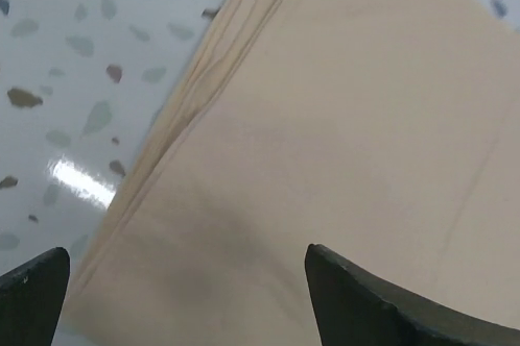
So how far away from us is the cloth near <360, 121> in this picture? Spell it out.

twenty-five centimetres

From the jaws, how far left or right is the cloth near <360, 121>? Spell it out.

ten centimetres to the right

